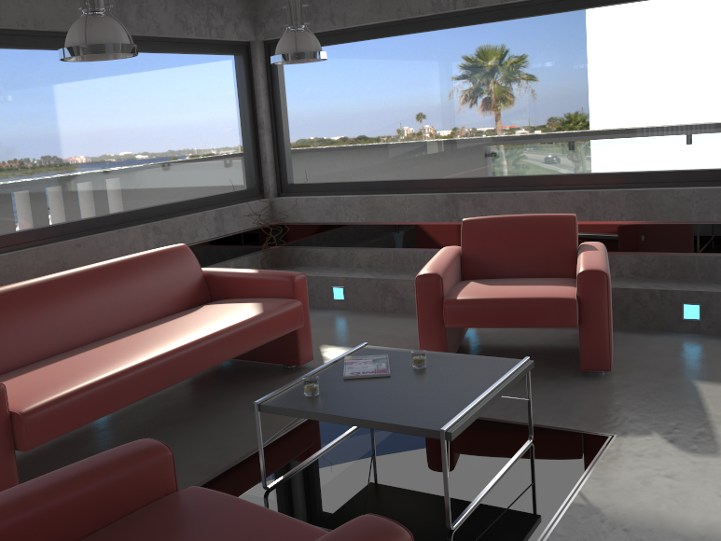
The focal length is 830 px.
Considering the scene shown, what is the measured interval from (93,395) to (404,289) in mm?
3473

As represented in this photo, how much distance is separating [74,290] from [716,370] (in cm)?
389

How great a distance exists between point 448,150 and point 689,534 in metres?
4.41

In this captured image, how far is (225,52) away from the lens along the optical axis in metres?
7.44

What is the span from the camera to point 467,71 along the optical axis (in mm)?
6918

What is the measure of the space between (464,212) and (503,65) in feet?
4.06

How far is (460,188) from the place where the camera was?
23.2 feet

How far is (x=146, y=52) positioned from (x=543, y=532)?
502cm

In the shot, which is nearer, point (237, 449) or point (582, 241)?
point (237, 449)

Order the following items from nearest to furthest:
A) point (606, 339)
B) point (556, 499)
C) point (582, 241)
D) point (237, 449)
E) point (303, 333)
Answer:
point (556, 499) < point (237, 449) < point (606, 339) < point (303, 333) < point (582, 241)

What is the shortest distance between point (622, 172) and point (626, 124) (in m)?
0.36

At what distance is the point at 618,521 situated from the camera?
339cm

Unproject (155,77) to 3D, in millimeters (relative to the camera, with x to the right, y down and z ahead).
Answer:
(-1709, -1605, 6765)

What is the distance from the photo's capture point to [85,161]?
616 centimetres

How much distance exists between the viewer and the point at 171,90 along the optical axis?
6.93 m

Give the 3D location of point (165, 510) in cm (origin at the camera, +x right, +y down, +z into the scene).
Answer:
(-61, 75, 259)

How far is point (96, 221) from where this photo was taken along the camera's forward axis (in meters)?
6.21

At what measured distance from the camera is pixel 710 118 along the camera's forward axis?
6.08 meters

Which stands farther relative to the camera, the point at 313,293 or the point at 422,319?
the point at 313,293

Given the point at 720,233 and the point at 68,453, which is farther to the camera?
the point at 720,233

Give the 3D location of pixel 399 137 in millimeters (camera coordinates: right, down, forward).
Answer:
(348, -1185, 7354)

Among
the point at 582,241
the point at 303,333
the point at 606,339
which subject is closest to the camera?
the point at 606,339

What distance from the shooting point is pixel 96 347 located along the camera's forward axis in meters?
4.67
